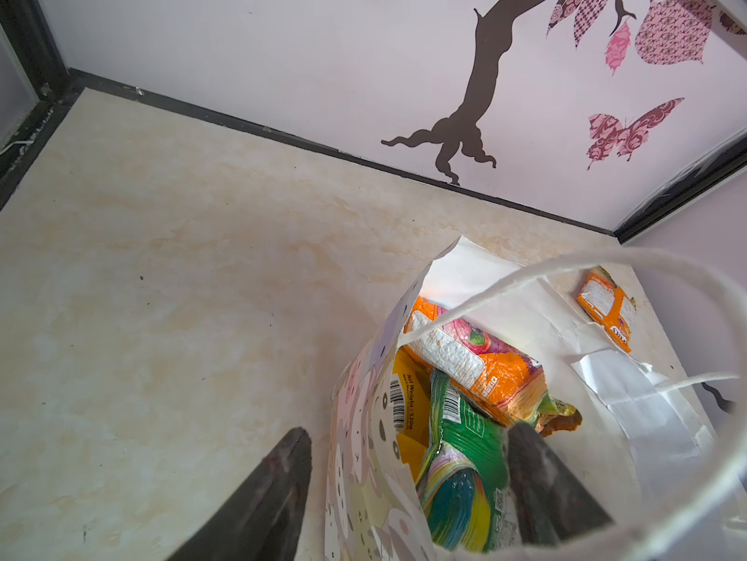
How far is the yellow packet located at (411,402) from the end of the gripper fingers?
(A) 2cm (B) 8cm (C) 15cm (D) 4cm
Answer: C
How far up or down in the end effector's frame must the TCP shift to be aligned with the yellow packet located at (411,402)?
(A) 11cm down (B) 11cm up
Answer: A
